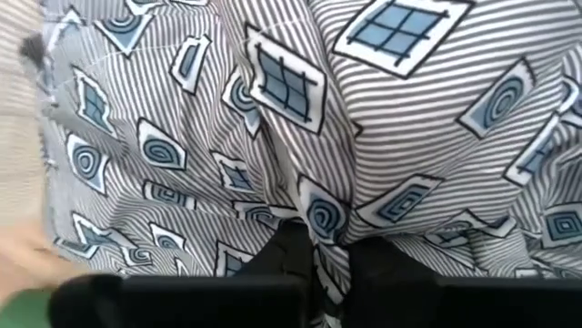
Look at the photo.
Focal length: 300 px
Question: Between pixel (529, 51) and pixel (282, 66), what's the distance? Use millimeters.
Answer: approx. 53 mm

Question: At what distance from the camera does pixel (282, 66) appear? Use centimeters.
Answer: approx. 7.0 cm

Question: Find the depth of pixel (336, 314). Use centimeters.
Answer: approx. 8.2 cm

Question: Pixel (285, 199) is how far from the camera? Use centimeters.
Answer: approx. 8.8 cm

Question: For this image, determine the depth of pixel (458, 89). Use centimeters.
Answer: approx. 6.2 cm

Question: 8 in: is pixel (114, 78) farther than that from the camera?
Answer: no

